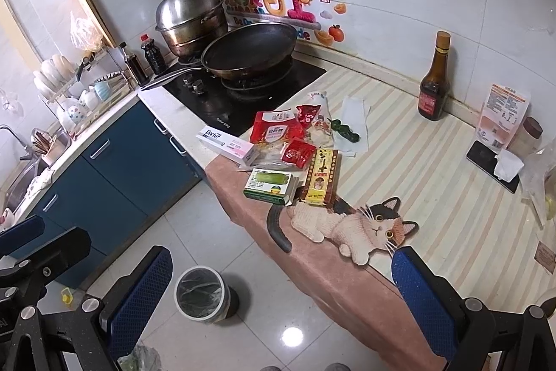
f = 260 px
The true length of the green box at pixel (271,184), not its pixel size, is 10.9cm.
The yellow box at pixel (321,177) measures 6.6cm across.
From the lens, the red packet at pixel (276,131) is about 67.6cm away.
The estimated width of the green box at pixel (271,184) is 7.1cm.
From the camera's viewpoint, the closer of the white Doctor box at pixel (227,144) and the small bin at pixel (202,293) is the white Doctor box.
